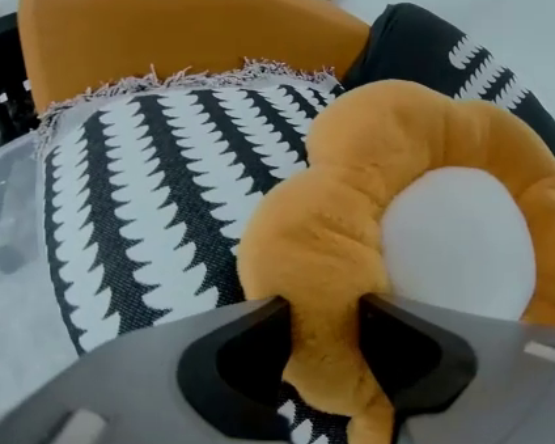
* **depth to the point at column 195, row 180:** 163 millimeters
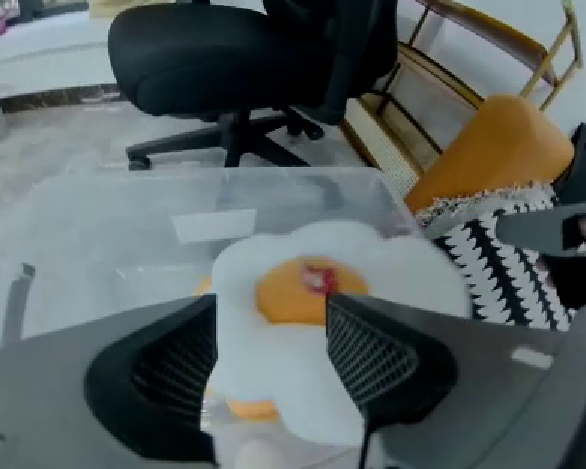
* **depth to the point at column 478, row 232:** 311 millimeters
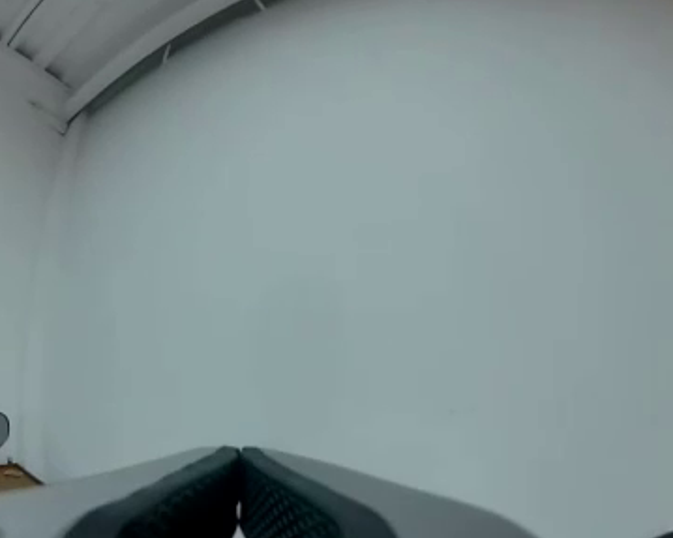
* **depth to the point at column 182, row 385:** 555 millimeters
